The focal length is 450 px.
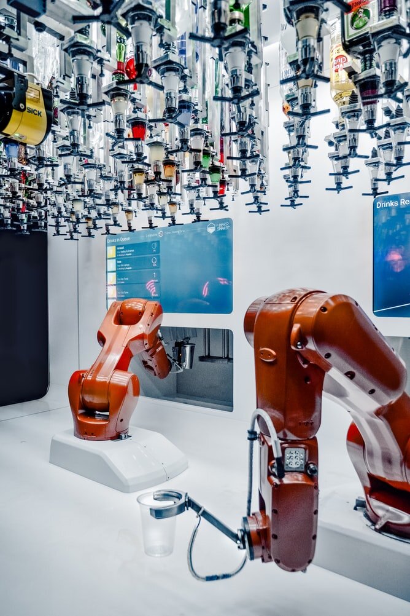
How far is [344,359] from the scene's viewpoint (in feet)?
4.34

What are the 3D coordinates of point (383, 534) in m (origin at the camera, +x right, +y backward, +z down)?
(0.70, -1.77, 0.89)

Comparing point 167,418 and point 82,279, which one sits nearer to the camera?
point 167,418

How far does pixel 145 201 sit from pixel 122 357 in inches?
44.3

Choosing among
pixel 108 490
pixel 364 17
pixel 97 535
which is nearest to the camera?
pixel 364 17

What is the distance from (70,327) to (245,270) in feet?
8.48

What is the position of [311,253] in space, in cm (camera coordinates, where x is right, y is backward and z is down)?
(82, -343, -42)

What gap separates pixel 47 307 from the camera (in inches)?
227

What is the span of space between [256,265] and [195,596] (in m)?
2.55

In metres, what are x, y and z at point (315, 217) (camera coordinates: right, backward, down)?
(0.83, -3.40, -0.69)

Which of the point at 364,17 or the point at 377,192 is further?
the point at 377,192

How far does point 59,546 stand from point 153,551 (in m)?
0.47

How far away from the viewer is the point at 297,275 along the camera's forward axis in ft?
11.5

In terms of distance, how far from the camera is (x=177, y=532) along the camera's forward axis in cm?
227

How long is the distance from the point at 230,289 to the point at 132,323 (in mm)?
968

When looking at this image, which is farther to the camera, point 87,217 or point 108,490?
point 87,217

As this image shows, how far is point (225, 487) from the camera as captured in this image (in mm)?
2818

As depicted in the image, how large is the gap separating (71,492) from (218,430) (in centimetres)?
150

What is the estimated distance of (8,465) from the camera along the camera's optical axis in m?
3.24

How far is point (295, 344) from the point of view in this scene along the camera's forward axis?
1303 mm

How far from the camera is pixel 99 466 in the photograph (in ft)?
9.43

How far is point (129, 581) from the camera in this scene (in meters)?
1.85

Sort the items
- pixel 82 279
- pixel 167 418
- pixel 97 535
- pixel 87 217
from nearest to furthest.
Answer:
1. pixel 97 535
2. pixel 87 217
3. pixel 167 418
4. pixel 82 279
